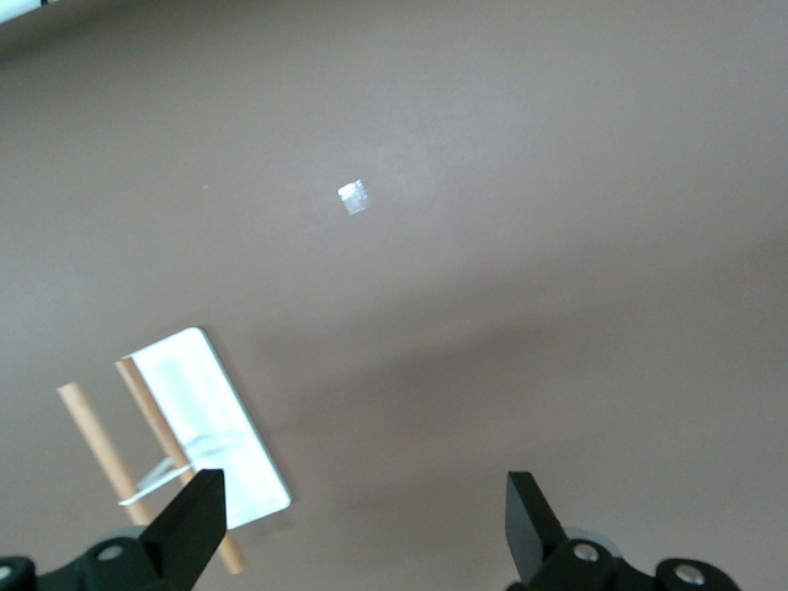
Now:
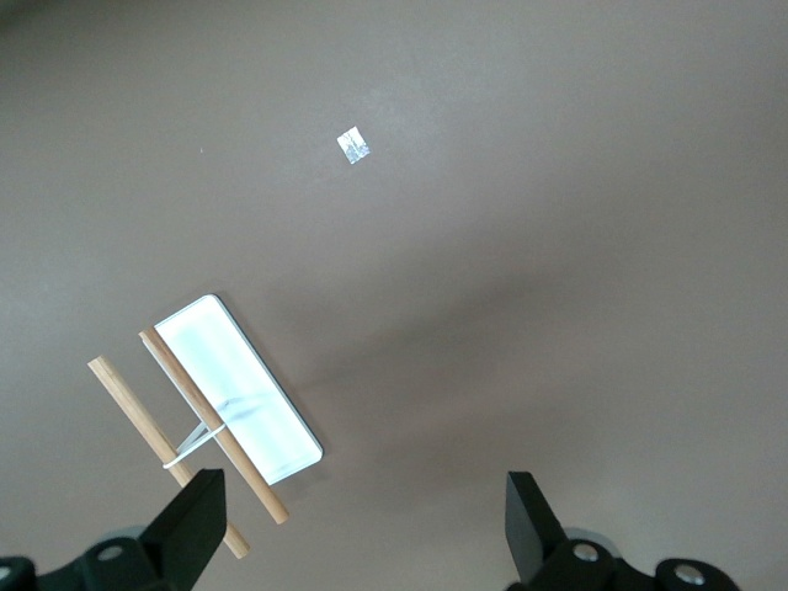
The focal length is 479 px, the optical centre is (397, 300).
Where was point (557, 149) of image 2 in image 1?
[551, 222]
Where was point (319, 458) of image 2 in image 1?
[286, 505]
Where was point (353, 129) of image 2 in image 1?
[357, 182]
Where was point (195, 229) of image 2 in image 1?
[188, 261]
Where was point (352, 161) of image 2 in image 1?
[351, 213]
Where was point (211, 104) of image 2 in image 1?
[220, 143]
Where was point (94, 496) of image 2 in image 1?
[44, 525]
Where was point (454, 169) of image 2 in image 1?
[451, 230]
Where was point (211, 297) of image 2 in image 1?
[196, 329]
